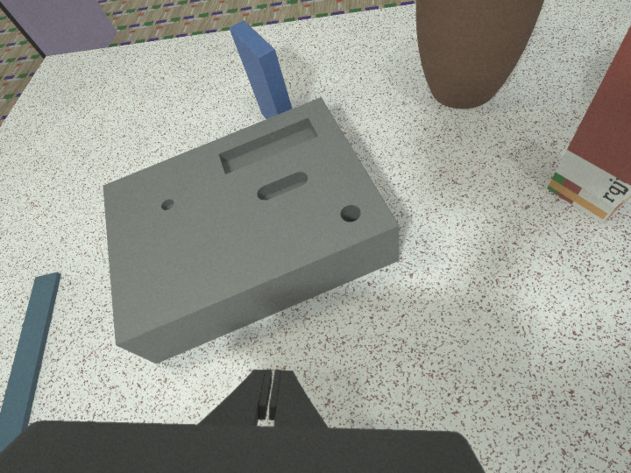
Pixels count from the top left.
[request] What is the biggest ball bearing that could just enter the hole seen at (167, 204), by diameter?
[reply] around 8 millimetres
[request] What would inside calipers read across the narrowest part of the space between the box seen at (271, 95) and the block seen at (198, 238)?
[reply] around 10 millimetres
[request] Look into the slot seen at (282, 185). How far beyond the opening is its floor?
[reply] around 9 millimetres
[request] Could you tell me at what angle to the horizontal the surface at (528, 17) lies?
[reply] around 88 deg
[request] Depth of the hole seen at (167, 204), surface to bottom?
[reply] around 5 millimetres
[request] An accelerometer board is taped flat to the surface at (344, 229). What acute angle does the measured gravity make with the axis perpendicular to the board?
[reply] around 0 deg
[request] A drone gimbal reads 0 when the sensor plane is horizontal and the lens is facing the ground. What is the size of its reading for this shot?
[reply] around 33 deg
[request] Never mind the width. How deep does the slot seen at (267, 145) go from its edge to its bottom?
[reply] around 8 millimetres
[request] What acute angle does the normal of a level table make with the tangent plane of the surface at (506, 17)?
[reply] around 1 deg
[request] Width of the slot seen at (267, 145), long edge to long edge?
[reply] around 18 millimetres
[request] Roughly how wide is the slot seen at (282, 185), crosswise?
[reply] around 10 millimetres
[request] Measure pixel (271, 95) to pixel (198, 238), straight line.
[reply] around 104 millimetres
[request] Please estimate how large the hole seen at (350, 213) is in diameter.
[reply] around 10 millimetres
